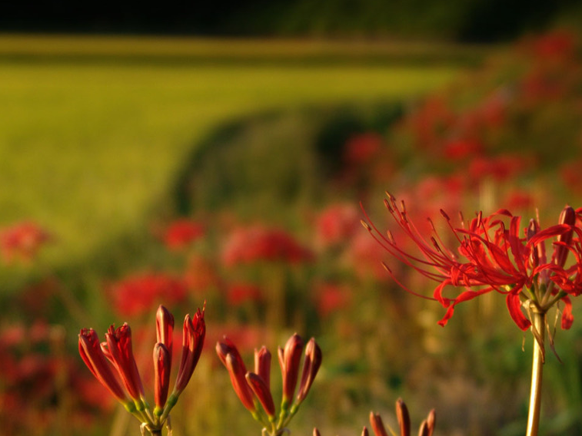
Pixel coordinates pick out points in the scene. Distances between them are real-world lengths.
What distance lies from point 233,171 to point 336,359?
5.58m

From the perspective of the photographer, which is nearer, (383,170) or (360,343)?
(360,343)

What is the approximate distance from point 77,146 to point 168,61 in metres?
17.0

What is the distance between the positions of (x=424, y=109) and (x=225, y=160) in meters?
2.65

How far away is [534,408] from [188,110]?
13.2 m

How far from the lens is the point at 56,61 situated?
26.8 m

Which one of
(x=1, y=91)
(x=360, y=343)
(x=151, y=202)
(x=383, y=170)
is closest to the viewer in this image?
(x=360, y=343)

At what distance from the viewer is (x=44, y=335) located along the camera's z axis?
266 centimetres

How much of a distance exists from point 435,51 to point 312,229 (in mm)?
23464

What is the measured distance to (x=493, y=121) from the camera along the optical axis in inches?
291

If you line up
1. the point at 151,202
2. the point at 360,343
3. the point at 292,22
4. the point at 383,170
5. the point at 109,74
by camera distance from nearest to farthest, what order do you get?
the point at 360,343
the point at 151,202
the point at 383,170
the point at 109,74
the point at 292,22

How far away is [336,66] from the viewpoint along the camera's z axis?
82.6 feet

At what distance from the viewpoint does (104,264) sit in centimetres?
501

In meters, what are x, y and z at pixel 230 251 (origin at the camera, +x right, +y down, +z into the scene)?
(-0.20, 0.11, 2.56)

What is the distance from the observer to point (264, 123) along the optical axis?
10.8m

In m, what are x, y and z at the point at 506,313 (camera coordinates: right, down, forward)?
(0.86, 0.38, 3.08)

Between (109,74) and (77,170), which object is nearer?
(77,170)

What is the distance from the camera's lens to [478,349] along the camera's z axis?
2.64m

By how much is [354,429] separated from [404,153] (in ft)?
22.6

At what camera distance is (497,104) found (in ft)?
28.0

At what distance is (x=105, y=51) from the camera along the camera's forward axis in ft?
100

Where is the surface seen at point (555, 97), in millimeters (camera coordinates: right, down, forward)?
(3004, -1368, 8743)

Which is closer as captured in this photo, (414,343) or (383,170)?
(414,343)
